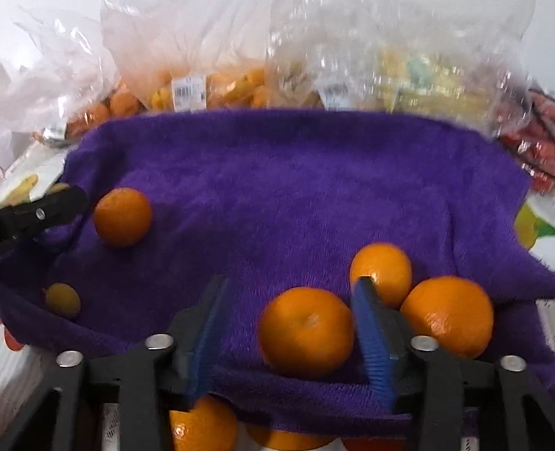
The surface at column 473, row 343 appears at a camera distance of 98 mm.
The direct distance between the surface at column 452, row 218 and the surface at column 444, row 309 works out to 93 mm.
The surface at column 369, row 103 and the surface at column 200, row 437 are 254 mm apart.
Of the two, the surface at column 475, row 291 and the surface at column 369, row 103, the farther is the surface at column 369, row 103.
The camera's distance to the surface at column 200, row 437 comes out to 97 mm.
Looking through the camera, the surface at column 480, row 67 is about 164 mm away.
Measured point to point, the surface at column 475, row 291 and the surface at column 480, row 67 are 163 mm apart.
